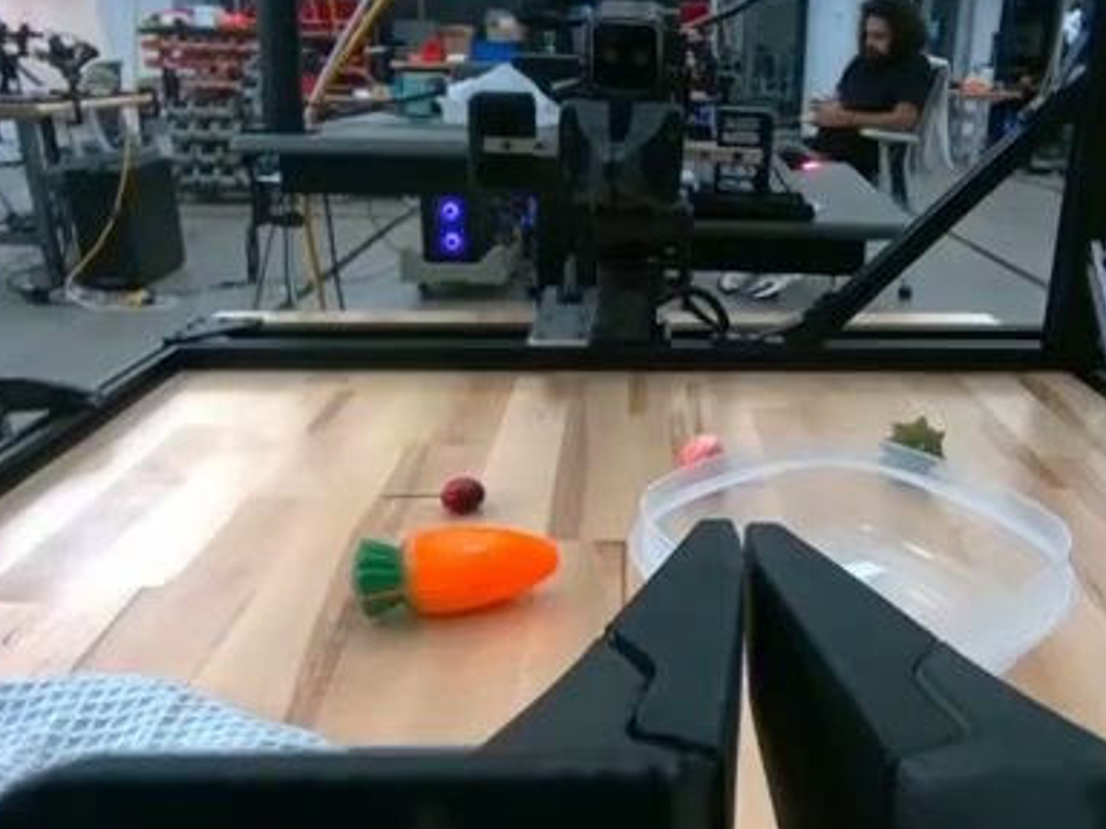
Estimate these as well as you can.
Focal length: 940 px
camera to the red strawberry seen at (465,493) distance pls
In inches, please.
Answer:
21.1 inches
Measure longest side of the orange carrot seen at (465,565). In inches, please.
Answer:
3.6 inches
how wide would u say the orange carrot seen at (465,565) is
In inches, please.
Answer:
1.6 inches
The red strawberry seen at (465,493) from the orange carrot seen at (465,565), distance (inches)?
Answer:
4.4 inches
